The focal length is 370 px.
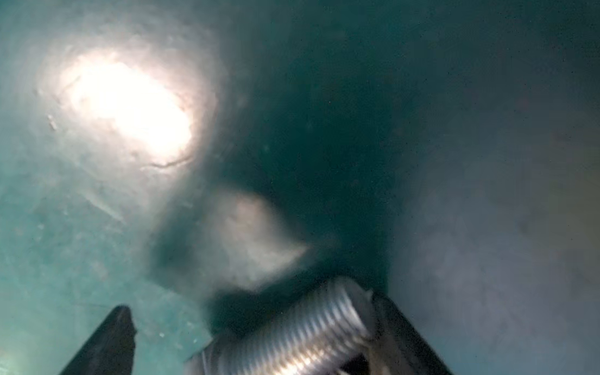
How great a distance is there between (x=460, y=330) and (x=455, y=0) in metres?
0.074

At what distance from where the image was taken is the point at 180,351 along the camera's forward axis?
0.115 metres

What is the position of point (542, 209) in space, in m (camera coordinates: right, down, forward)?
(0.048, 0.003, 0.086)

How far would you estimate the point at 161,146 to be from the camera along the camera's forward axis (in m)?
0.081

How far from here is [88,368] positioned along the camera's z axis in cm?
8.1

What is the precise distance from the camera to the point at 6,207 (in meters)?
0.092

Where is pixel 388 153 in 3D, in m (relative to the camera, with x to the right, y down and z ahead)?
(0.018, -0.007, 0.081)

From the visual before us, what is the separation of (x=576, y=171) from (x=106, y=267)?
4.41 inches

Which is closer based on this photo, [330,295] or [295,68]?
[295,68]

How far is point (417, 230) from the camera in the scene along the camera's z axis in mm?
90

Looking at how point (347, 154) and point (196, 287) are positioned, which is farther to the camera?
point (196, 287)

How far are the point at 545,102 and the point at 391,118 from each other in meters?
0.027

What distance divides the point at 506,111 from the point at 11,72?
10.7 centimetres

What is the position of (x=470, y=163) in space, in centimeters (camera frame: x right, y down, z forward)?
(3.3, -0.5, 8.1)

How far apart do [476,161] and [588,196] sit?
0.072 ft

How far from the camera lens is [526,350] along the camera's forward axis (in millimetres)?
105

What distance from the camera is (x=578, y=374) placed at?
0.108m

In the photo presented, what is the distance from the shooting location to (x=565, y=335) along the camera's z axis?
0.336ft

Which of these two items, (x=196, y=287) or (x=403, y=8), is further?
(x=196, y=287)

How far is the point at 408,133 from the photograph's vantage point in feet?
0.257

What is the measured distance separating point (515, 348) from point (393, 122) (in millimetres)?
63
